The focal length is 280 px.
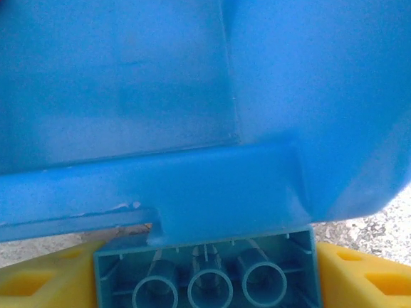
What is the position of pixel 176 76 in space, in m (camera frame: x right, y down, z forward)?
(-0.011, -0.029, 0.104)

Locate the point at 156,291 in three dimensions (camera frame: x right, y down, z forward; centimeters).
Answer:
(-1.4, 4.0, 8.2)

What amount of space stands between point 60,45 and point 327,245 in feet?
0.379

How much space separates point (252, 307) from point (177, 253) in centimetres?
2.7

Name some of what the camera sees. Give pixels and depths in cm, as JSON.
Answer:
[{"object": "light blue lego", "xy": [208, 267], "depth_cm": 7.8}, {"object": "blue tray", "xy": [188, 196], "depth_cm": 4.8}]

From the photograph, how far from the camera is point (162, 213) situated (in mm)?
49

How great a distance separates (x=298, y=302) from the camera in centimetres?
8.4

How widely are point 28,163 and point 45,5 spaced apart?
0.060 m

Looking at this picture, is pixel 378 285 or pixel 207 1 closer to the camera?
pixel 378 285

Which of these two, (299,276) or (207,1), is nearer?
(299,276)

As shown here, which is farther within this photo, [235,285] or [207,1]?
[207,1]

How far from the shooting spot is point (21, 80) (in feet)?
0.336

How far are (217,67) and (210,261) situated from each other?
0.068 metres

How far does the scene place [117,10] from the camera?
105mm

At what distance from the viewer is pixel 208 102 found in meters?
0.104

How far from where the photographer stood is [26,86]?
0.102 m

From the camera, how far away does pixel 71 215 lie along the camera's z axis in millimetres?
50

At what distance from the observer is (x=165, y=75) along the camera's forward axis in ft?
0.341
